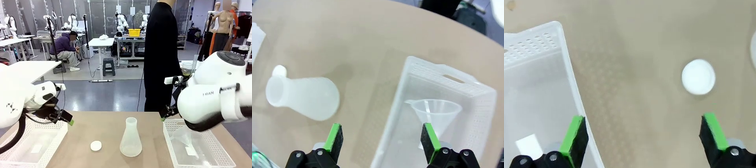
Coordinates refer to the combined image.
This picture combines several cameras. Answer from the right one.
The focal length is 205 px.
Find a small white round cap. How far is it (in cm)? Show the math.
Position in the image: (699, 76)
Edges: (698, 59), (698, 94)
Size in pixels = 94 - 59 = 35 px
Actual size: about 5.6 cm
Distance = focal length * actual size / size in pixels = 205 * 5.6 / 35 = 32.8 cm
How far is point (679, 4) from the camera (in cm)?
33.7
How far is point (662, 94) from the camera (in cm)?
30.5
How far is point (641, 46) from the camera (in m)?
0.311
